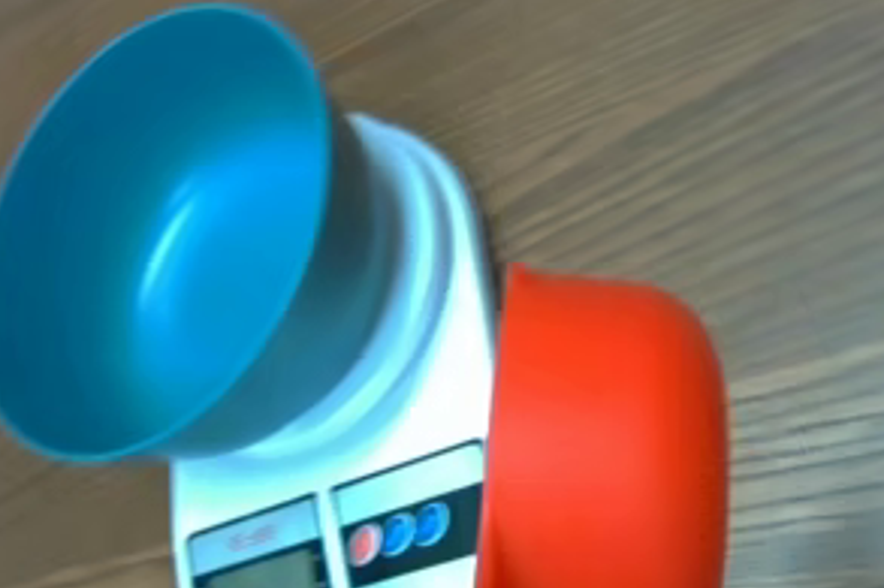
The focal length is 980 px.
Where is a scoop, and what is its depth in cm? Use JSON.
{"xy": [604, 505], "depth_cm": 10.6}
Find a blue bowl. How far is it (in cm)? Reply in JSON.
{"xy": [188, 251], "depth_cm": 40.5}
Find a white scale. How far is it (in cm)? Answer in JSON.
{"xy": [321, 520], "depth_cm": 36.7}
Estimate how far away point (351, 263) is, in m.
0.311
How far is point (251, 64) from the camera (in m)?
0.348
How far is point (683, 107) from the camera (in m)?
0.364
